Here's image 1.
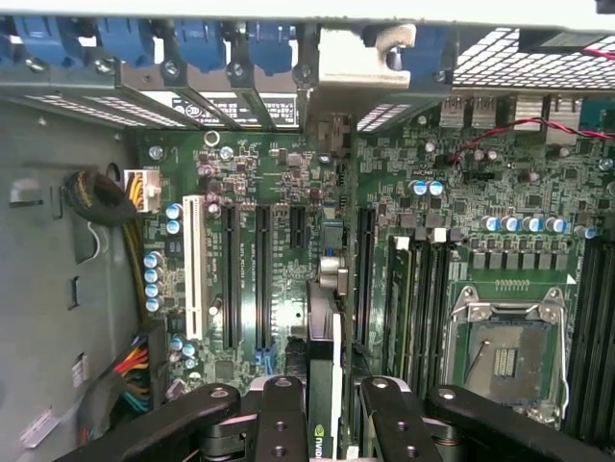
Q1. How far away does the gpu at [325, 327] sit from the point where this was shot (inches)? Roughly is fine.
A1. Estimated at 5 inches.

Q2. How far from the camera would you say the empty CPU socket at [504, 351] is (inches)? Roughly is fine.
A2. Roughly 10 inches from the viewpoint.

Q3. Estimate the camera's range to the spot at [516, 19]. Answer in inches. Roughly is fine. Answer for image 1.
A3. Close to 3 inches.

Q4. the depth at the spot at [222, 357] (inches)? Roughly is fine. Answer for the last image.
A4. Roughly 10 inches from the viewpoint.

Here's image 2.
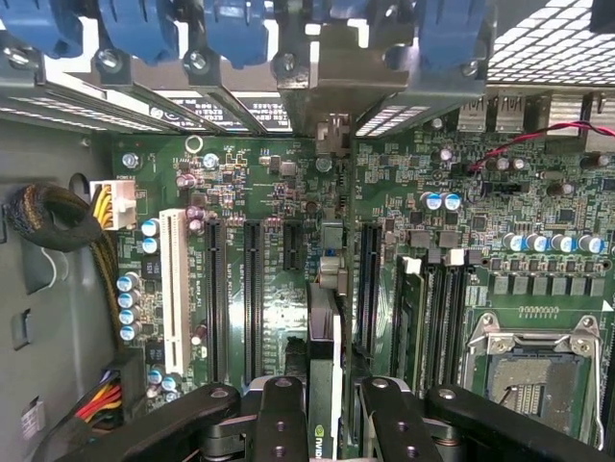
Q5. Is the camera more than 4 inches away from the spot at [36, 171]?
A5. Yes

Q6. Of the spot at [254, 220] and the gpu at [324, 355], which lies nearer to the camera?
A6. The gpu at [324, 355] is the nearer one.

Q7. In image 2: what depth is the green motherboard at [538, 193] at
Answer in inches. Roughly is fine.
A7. Close to 8 inches.

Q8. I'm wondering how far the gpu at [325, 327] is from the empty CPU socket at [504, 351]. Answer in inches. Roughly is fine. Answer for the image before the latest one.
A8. Straight line: 7 inches.

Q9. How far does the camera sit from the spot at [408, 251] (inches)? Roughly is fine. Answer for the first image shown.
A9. Somewhere near 9 inches.

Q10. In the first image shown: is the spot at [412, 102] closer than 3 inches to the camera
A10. No

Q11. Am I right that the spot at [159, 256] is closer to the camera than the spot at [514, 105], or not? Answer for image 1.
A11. No

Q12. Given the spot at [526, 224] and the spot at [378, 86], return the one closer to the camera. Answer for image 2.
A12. The spot at [378, 86].

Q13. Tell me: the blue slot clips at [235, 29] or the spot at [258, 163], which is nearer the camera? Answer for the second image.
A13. The blue slot clips at [235, 29] is nearer the lens.

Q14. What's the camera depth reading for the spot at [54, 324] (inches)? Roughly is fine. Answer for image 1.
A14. Depth: 6 inches.

